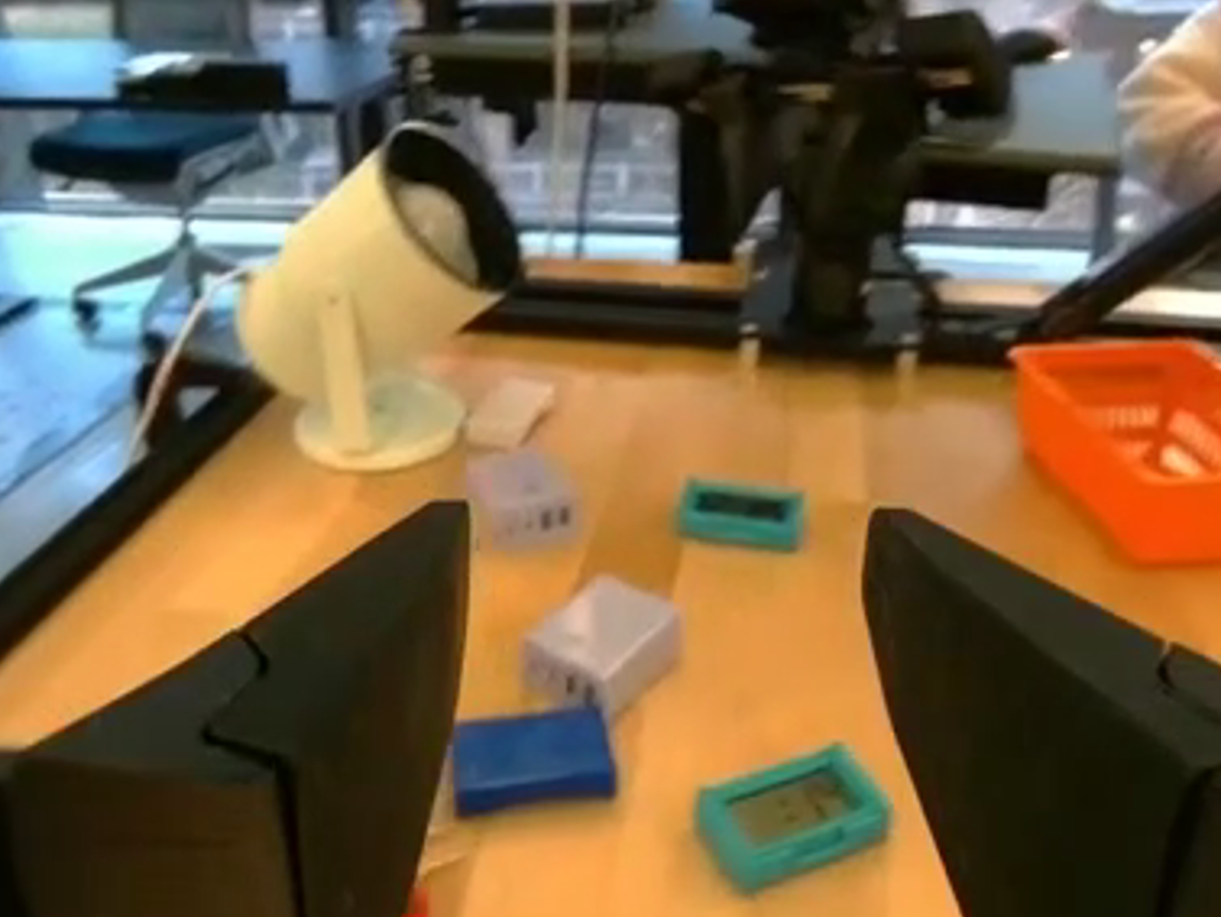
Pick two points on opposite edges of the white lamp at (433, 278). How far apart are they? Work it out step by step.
Physical size ≈ 15.8 cm
Edges: (305, 400), (505, 210)
Size in the image = √((505 - 305)² + (400 - 210)²) = 276 px
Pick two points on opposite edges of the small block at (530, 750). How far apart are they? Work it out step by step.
Physical size ≈ 3.2 cm
Edges: (526, 717), (537, 800)
Size in the image = √((537 - 526)² + (800 - 717)²) = 84 px
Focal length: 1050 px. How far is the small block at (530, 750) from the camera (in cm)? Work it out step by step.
Depth = focal length · physical size / size in the image = 1050 · 3.2 / 84 = 40.0 cm
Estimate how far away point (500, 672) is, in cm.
45.7
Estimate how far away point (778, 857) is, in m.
0.354
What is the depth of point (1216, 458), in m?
0.584
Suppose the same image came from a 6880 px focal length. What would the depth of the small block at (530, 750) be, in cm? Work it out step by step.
Depth = focal length · physical size / size in the image = 6880 · 3.2 / 84 = 262.1 cm
